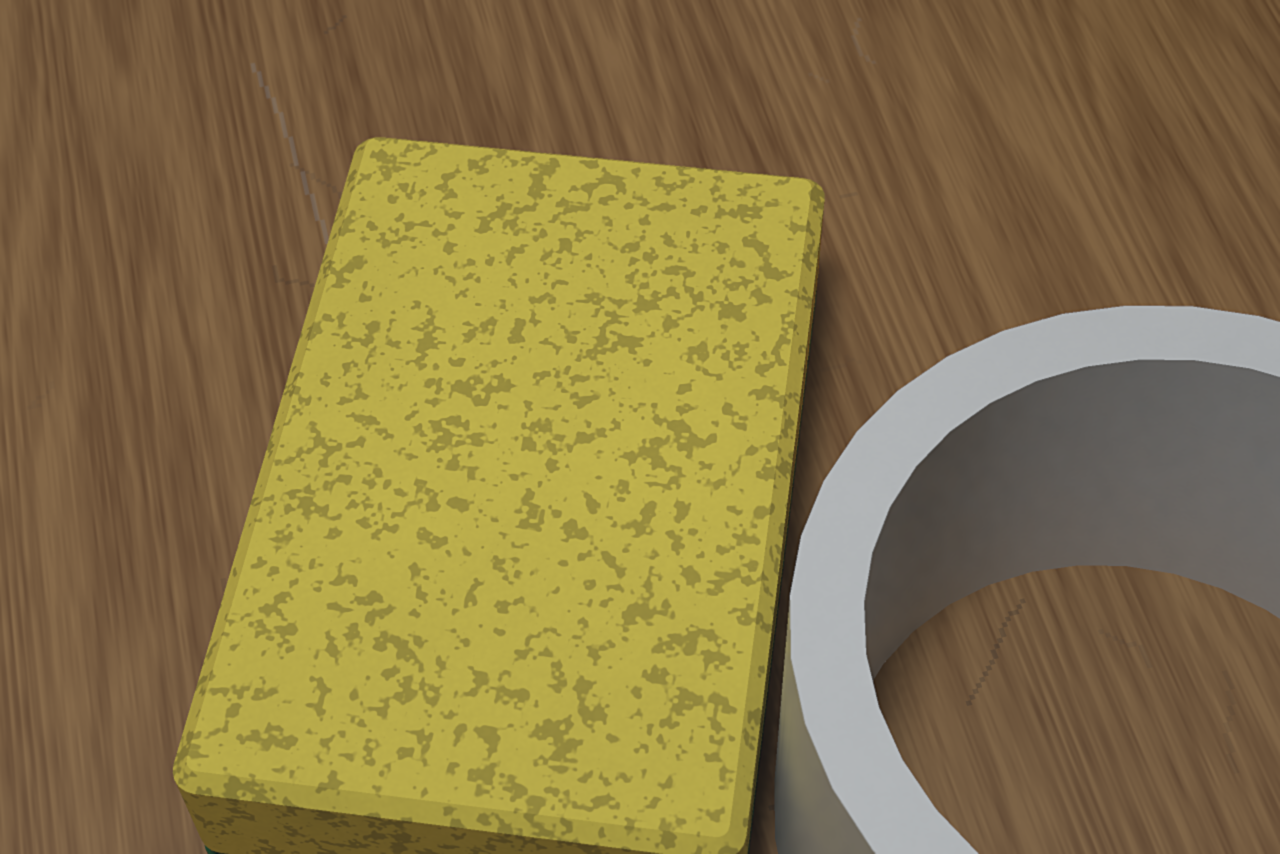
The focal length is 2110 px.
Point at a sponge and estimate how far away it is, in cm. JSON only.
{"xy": [517, 517], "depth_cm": 26.9}
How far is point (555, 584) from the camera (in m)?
0.26
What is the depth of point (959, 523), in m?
0.27
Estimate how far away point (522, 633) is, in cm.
26.0
